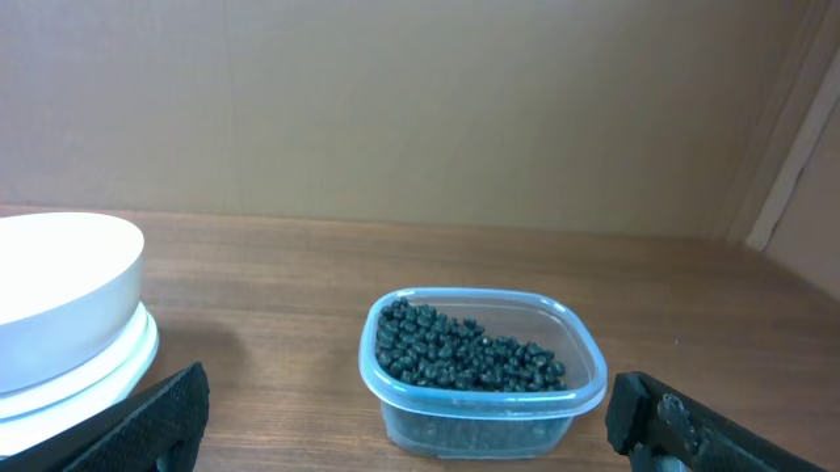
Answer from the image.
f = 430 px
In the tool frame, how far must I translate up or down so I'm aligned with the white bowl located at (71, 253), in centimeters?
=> down by 9.2
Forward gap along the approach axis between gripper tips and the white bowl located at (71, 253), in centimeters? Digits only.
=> 24.5
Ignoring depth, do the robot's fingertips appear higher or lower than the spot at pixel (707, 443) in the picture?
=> higher
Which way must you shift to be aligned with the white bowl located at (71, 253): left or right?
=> left
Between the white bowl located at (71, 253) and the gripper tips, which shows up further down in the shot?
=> the gripper tips
